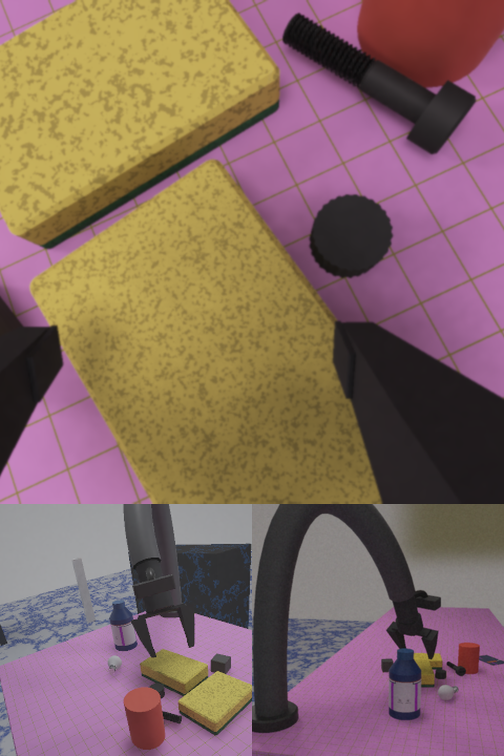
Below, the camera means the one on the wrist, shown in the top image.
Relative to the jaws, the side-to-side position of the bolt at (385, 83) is 60 mm to the right.
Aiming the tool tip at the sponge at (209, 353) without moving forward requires 2 mm to the right and 16 mm down.
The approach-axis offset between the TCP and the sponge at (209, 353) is 22 mm.
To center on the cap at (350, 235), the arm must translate right.
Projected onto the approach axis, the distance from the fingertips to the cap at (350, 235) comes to 51 mm.
